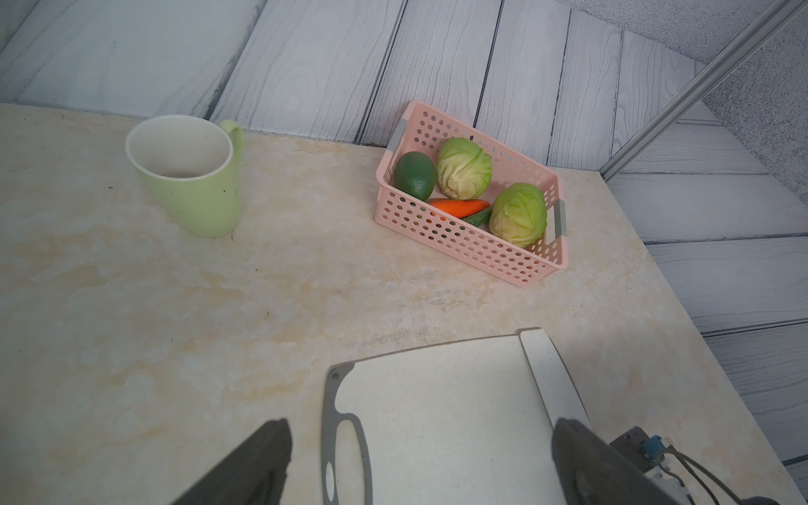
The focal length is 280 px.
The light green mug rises 9.9 cm from the work surface.
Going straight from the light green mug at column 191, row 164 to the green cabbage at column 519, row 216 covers 41.4 cm.
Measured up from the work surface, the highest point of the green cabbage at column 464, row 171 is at 8.2 cm.
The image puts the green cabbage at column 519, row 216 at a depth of 42.1 cm.
